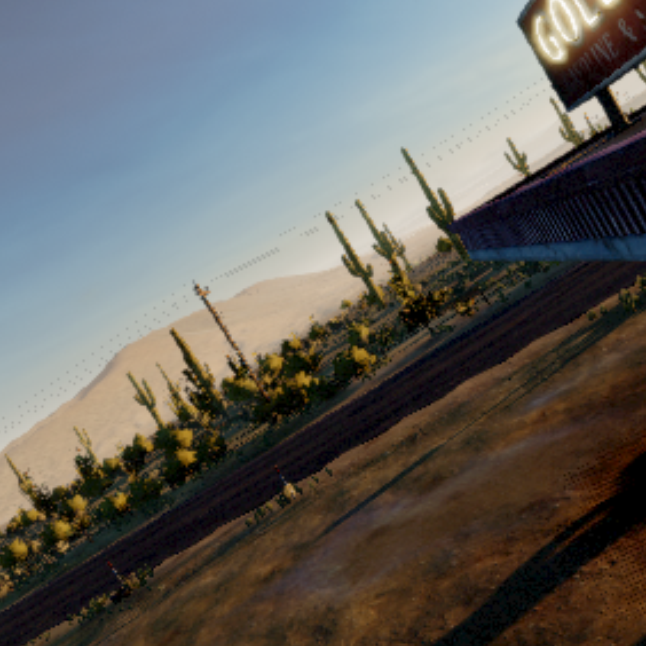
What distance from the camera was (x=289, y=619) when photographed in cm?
1370

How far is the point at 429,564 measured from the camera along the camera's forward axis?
1247 cm

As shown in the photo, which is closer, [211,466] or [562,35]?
[562,35]

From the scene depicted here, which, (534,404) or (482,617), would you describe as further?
(534,404)

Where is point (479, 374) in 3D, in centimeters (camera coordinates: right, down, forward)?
(481, 166, 2238)

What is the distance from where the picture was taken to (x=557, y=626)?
8.77 m

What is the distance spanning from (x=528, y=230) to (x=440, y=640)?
18.9 ft

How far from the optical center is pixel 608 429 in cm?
1356

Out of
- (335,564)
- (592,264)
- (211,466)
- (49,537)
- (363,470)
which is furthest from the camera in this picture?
(49,537)

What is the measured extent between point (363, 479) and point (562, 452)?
6.81 m

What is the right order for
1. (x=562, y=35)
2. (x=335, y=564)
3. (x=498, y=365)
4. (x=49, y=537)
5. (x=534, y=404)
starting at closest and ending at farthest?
1. (x=562, y=35)
2. (x=335, y=564)
3. (x=534, y=404)
4. (x=498, y=365)
5. (x=49, y=537)

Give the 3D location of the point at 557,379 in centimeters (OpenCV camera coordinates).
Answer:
(573, 143, 1781)

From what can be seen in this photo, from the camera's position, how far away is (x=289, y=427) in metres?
34.3

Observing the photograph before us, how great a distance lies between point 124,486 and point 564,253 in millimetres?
53225

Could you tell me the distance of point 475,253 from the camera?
42.5 feet

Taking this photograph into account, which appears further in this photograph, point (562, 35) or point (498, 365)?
point (498, 365)

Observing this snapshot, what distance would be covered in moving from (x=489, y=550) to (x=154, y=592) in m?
12.8

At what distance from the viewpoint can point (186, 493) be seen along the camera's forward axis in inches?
1353

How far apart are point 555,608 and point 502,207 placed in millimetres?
5092

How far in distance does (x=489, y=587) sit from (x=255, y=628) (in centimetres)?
574

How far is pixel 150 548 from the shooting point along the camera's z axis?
26.9 meters

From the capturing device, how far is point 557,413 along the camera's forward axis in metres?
15.7

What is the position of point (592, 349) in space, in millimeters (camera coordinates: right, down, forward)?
(6729, 728, 18298)
